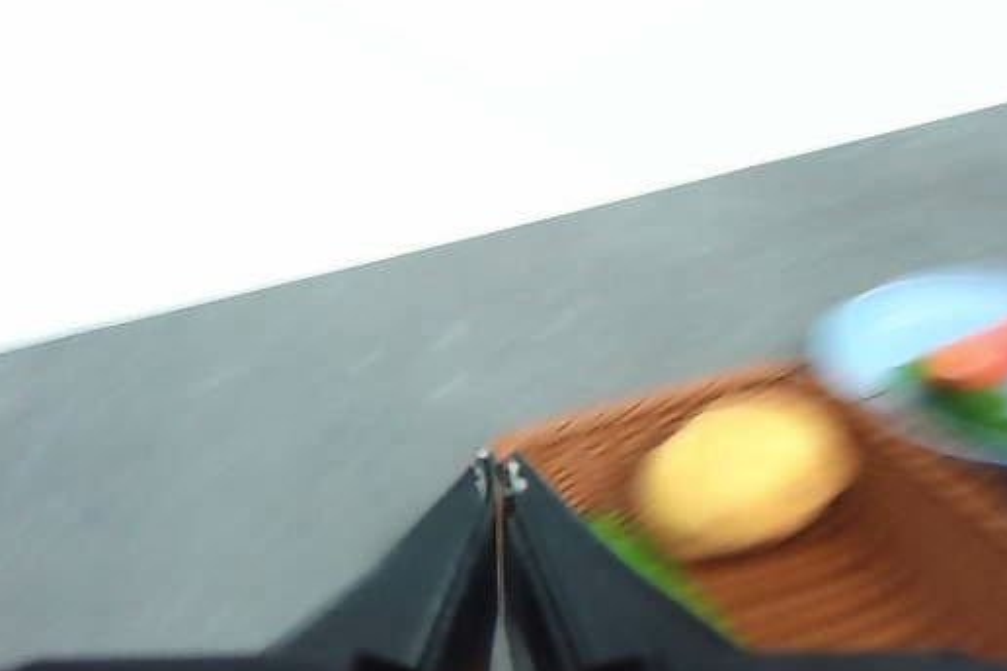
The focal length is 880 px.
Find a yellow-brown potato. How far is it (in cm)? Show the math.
Pixel: (744, 473)
Edges: (697, 414), (786, 537)
Apparent size = sqrt((786 - 697)^2 + (537 - 414)^2) = 152 px
True size ≈ 6.4 cm
Distance = focal length * true size / apparent size = 880 * 6.4 / 152 = 37.1 cm
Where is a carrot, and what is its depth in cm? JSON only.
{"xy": [1000, 346], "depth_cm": 51.2}
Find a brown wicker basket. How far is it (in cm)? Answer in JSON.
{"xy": [875, 558], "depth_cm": 39.1}
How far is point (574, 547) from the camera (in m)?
0.099
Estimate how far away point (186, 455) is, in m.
0.566
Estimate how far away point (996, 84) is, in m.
0.896
